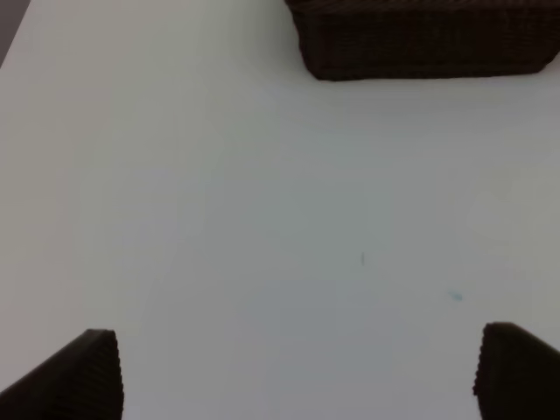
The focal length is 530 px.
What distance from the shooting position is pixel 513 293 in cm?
40.1

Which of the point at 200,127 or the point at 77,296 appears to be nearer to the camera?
the point at 77,296

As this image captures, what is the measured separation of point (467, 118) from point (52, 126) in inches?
15.18

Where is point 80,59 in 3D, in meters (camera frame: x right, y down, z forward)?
(-0.201, -0.151, 0.547)

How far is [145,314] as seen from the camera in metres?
0.39

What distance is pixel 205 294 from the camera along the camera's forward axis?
0.40m

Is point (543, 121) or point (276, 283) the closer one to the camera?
point (276, 283)

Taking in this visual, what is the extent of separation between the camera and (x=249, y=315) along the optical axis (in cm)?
39.2

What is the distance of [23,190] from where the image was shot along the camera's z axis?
0.46 meters

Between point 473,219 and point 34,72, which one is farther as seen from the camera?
point 34,72

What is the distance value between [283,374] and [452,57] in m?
0.33

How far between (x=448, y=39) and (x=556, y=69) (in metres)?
0.14

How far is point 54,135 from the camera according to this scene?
49.0cm

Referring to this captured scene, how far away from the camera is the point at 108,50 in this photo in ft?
1.82

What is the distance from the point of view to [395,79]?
1.730 feet

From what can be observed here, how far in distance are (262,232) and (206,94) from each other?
0.17 meters

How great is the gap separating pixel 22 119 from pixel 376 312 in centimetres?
36.6

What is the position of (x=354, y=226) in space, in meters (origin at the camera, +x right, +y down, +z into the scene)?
(0.062, 0.015, 0.435)

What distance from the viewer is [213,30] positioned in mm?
573

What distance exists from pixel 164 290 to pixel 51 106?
23.2 cm

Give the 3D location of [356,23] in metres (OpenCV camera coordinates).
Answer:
(0.067, -0.159, 0.461)
